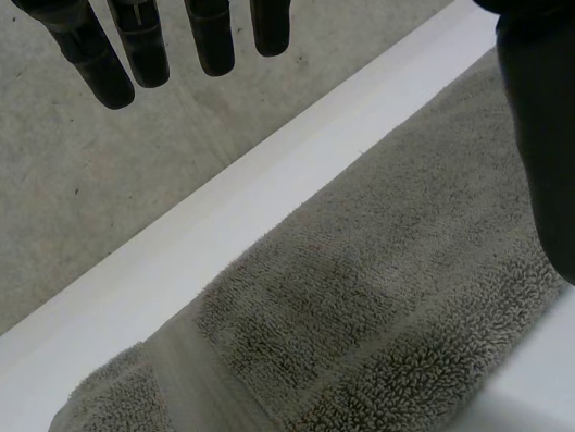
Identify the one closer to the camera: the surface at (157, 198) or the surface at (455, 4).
surface at (157, 198)
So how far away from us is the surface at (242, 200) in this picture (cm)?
51
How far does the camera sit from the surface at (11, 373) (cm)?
46
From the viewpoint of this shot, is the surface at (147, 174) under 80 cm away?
yes
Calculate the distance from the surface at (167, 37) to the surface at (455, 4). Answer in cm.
58
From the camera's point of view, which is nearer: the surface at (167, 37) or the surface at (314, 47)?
surface at (167, 37)
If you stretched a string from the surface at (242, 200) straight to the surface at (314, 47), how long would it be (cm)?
38
